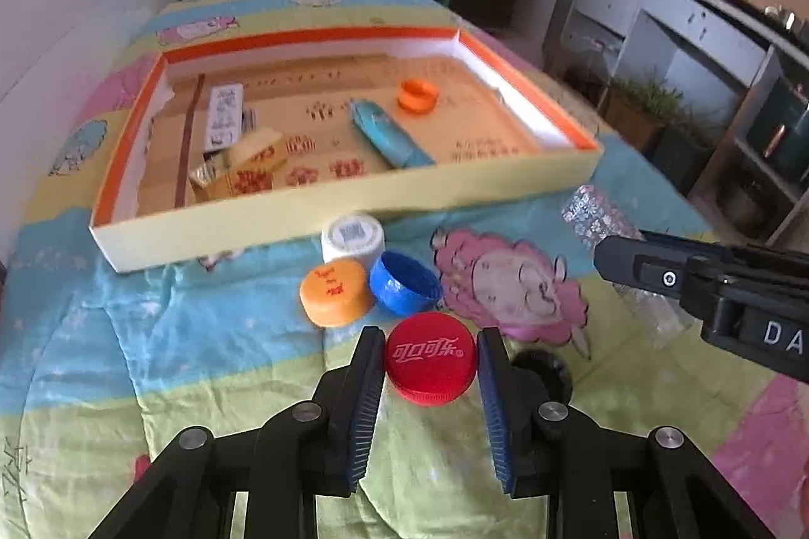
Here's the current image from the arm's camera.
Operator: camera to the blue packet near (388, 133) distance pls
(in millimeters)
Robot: 234 millimeters.
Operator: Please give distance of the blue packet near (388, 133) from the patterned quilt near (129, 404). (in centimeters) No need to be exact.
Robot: 21 centimeters.
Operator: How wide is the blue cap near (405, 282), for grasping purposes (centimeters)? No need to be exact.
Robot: 3 centimeters.
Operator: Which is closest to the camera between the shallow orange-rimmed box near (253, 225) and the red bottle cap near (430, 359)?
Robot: The red bottle cap.
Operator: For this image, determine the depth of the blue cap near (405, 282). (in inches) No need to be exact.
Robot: 6 inches.
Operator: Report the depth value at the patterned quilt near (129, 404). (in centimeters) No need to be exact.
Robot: 11 centimeters.
